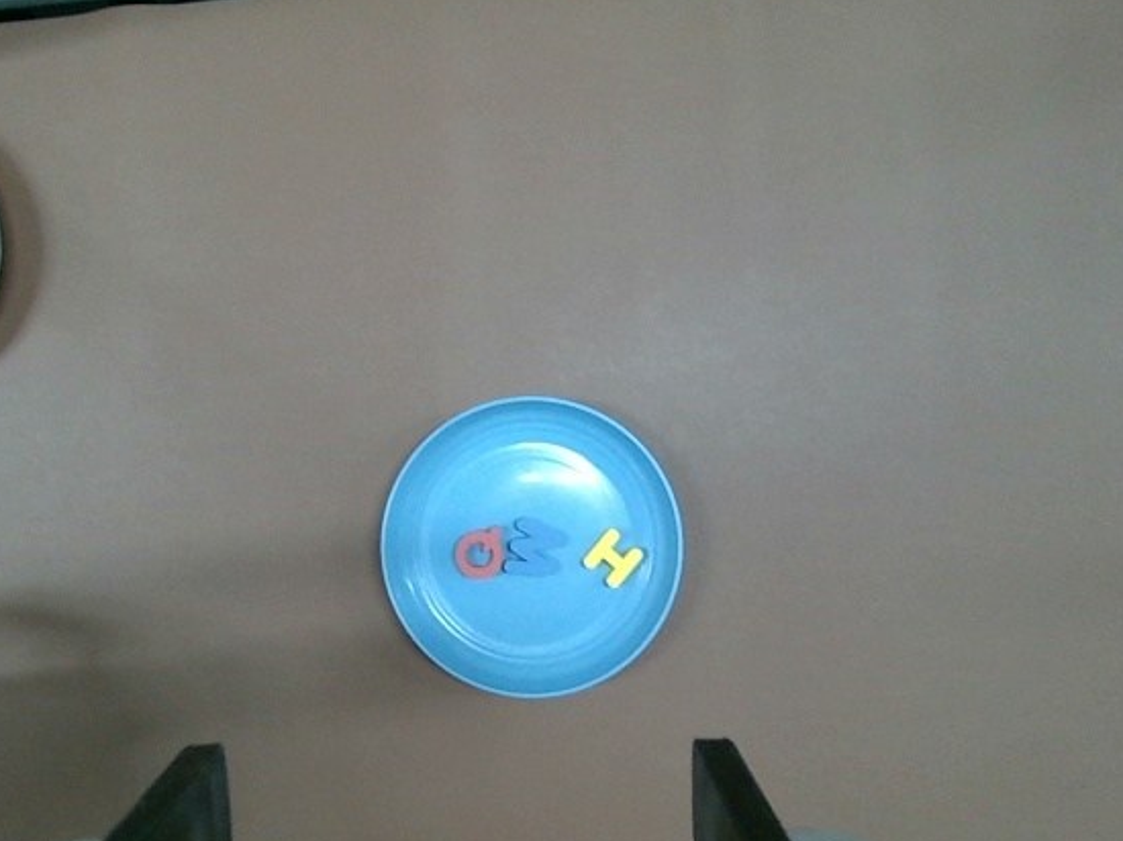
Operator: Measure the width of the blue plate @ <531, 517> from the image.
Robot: 0.197 meters or so.
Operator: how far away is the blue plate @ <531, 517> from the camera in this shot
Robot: Looks like 0.534 meters.
